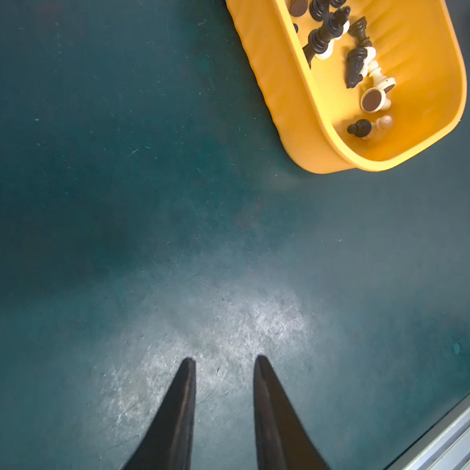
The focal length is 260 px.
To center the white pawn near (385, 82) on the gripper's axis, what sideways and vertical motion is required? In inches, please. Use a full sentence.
The in-plane displacement from the gripper axis to the white pawn near (385, 82) amounts to 6.1 in right and 3.6 in up.

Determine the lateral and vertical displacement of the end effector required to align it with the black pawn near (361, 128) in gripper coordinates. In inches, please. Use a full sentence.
The sideways and vertical offset from the gripper's axis to the black pawn near (361, 128) is 5.1 in right and 2.2 in up.

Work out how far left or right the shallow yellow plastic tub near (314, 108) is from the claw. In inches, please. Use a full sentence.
The off-center distance of the shallow yellow plastic tub near (314, 108) from the gripper centerline is 2.2 in right.

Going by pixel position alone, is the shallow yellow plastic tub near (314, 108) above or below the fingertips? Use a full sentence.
The shallow yellow plastic tub near (314, 108) appears above the fingertips in the image.

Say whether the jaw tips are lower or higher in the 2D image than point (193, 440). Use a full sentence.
In the 2D image, the jaw tips appear higher than point (193, 440).

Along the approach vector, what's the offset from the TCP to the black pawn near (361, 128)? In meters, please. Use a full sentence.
In the pointing direction, the distance still to close between the jaws and the black pawn near (361, 128) is 0.196 m.

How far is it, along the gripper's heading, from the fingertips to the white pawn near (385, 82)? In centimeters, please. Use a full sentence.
The approach depth from the fingertips to the white pawn near (385, 82) is about 22.0 cm.

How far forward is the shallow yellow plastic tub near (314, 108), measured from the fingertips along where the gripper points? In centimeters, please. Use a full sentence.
Only counting the approach direction, the shallow yellow plastic tub near (314, 108) is forward of the fingertip plane by 11.8 cm.

